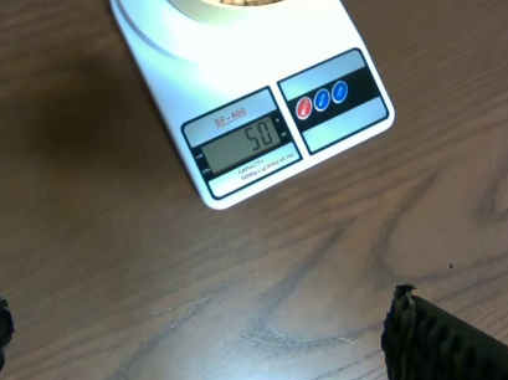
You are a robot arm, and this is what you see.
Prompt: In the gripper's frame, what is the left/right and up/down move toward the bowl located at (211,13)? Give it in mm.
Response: right: 6 mm; up: 54 mm

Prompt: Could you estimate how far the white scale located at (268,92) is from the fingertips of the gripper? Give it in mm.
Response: 205 mm

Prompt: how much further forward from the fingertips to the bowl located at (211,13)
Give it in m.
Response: 0.173 m

